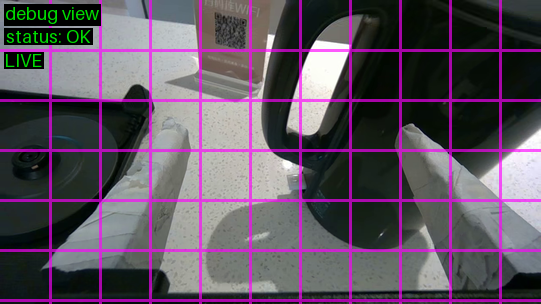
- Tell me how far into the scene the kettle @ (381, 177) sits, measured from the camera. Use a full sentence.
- In this image, the depth of the kettle @ (381, 177) is roughly 0.199 m.
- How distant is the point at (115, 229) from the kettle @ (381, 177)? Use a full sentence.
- The kettle @ (381, 177) and the point at (115, 229) sit about 0.176 m from each other.
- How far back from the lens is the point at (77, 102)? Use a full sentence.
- The point at (77, 102) is at a depth of 0.335 m.
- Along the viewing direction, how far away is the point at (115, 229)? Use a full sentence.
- Looking through the camera, the point at (115, 229) is about 0.070 m away.
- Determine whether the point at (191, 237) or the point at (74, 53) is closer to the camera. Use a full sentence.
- Of the point at (191, 237) and the point at (74, 53), the one in front from the camera's view is the point at (191, 237).
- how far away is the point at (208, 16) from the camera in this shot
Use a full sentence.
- In camera coordinates, the point at (208, 16) has a depth of 0.349 m.
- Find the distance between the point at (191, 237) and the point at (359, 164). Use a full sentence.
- The 3D distance between the point at (191, 237) and the point at (359, 164) comes to 0.171 m.
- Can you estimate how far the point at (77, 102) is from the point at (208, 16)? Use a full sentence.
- The 3D distance between the point at (208, 16) and the point at (77, 102) comes to 0.199 m.
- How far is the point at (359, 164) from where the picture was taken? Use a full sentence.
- From the viewpoint of this photo, the point at (359, 164) is 0.202 m away.
